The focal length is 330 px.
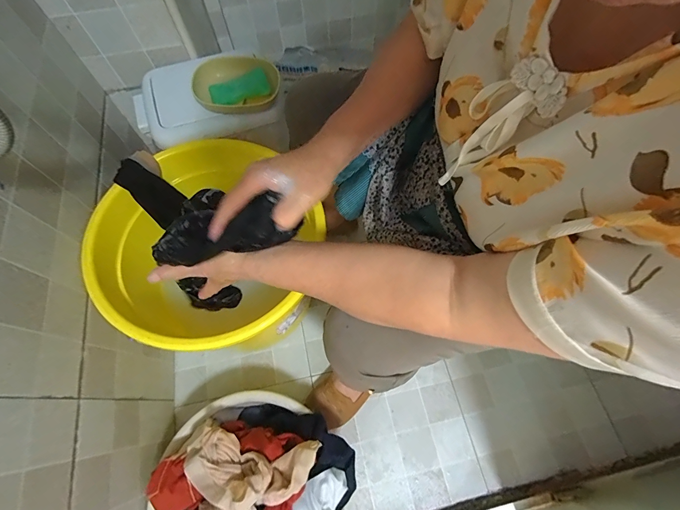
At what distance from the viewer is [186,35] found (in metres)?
0.65

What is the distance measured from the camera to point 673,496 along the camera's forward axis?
21.38 inches

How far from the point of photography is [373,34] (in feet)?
3.63

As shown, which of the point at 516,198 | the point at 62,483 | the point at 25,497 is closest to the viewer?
the point at 516,198

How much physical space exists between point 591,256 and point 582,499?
665mm

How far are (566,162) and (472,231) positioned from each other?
10.2 cm

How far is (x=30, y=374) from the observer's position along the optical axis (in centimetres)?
40.0

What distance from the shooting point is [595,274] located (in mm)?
179

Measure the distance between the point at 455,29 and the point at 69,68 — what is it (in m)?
0.67

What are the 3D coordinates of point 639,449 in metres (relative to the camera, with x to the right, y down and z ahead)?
(0.607, 0.393, 0.677)

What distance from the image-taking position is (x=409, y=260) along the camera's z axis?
0.31m

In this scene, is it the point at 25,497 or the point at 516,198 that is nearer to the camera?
the point at 516,198

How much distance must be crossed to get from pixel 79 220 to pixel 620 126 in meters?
0.67

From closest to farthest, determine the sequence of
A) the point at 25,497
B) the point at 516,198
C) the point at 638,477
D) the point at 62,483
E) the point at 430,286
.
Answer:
the point at 516,198 < the point at 430,286 < the point at 25,497 < the point at 62,483 < the point at 638,477

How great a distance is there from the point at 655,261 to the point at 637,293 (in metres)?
0.02

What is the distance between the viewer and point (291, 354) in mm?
773

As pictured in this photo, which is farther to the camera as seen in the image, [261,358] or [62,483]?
[261,358]

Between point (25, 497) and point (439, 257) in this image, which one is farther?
point (25, 497)

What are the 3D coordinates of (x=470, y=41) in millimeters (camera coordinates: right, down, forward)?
(109, -177, 277)

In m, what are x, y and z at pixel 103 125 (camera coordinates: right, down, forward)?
(-0.465, -0.255, 0.660)

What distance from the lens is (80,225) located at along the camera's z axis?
0.53 meters

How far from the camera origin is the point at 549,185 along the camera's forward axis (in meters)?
0.23

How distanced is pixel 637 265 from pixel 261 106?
1.939ft
